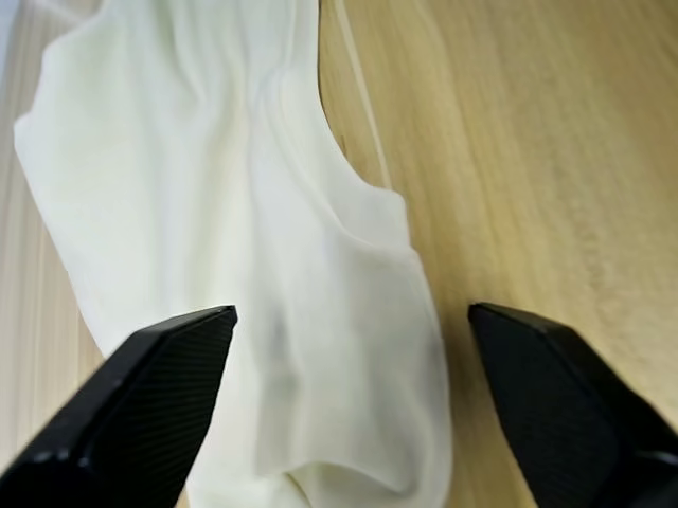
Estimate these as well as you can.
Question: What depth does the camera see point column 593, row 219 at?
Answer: Around 9.4 centimeters.

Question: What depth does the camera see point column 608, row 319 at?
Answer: Around 8.9 centimeters.

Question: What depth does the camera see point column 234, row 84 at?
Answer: Around 16.9 centimeters.

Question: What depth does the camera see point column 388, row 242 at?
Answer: Around 10.9 centimeters.

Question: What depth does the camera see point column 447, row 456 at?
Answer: Around 9.6 centimeters.

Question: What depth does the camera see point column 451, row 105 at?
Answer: Around 11.9 centimeters.

